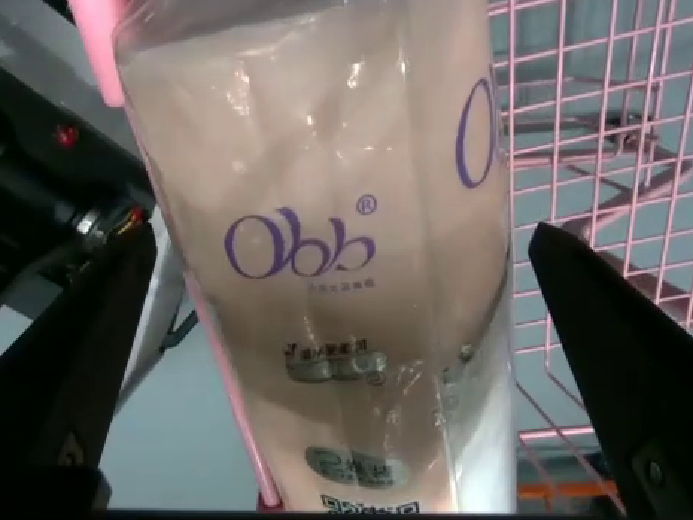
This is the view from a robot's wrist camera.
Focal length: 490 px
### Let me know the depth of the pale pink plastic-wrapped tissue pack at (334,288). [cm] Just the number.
9.6

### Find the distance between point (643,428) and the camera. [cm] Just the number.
8.8

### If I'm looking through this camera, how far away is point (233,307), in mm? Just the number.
104

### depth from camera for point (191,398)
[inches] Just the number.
35.2

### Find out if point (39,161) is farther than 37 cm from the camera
yes

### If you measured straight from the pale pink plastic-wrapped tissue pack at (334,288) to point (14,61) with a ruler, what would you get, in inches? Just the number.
22.5

